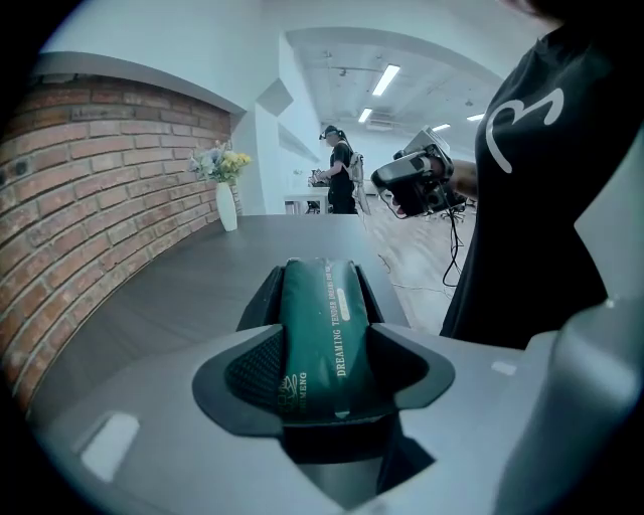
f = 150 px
Q: Report the point-to-point distance between the point at (x=392, y=137) and the packet at (x=320, y=322). [meters]
A: 5.89m
Q: How far back from the lens is the packet at (x=320, y=322) in meters?
A: 0.09m
Q: between the point at (x=296, y=203) and the point at (x=382, y=158) which is further from camera
A: the point at (x=382, y=158)
Q: What's the z-distance of the point at (x=392, y=137) from the camera in meters?
A: 3.91m
Q: distance camera the point at (x=181, y=269)
[meters]
A: 0.35m
Q: please estimate depth for the point at (x=408, y=248)
[meters]
A: 2.12m
Q: the depth at the point at (x=262, y=178) in meters?
A: 0.90m
Q: Looking at this photo, what's the depth of the point at (x=229, y=268) in meters?
A: 0.36m
